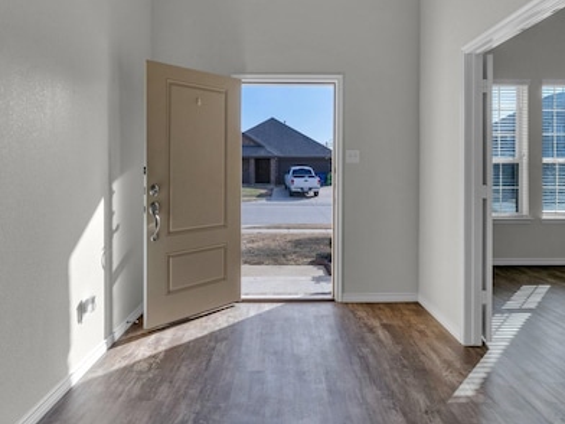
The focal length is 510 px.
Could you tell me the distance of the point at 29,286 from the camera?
8.11ft

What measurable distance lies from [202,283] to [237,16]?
236 cm

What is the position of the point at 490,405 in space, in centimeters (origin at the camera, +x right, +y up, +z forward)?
(108, -100, 271)

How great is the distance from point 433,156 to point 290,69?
1462 millimetres

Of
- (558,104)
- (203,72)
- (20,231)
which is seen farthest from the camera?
(558,104)

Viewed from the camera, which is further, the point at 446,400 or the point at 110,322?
the point at 110,322

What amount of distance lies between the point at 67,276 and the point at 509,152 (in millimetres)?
5619

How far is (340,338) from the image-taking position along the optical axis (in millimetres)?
3749

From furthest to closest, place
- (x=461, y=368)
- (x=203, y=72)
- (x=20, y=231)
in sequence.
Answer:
1. (x=203, y=72)
2. (x=461, y=368)
3. (x=20, y=231)

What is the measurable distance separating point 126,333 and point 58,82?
1975 mm

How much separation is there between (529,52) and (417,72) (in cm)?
268

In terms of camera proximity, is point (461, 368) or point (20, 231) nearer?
point (20, 231)

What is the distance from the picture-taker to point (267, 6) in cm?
448

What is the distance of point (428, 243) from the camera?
173 inches

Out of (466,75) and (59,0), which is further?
(466,75)

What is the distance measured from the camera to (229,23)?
4489 millimetres

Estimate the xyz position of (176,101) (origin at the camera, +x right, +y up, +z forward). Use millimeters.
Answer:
(-825, 862, 3954)

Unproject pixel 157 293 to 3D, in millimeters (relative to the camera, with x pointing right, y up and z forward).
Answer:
(-943, -610, 3935)

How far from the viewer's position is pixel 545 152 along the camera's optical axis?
255 inches

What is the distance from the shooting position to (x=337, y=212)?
4.61 m

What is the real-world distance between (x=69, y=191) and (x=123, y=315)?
4.52ft

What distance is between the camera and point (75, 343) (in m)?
3.07

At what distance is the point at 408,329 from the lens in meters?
3.94
